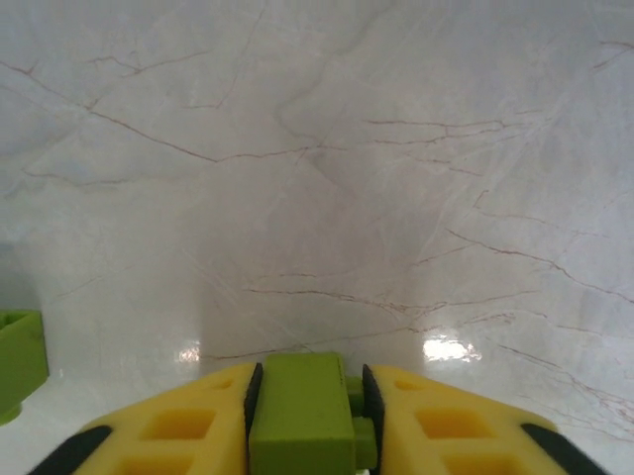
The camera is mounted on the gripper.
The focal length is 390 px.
- the surface at <105, 317> or the lime green lego seen at <301, 411> in front: The lime green lego seen at <301, 411>.
- the surface at <494, 245> distance to camera: 0.09 metres.
- the lime green lego seen at <301, 411> distance from the surface at <140, 27>: 0.09 metres.
- the surface at <156, 245> depth (from camera): 0.09 metres.
- lens-to-surface at <346, 166> distance: 0.09 metres.
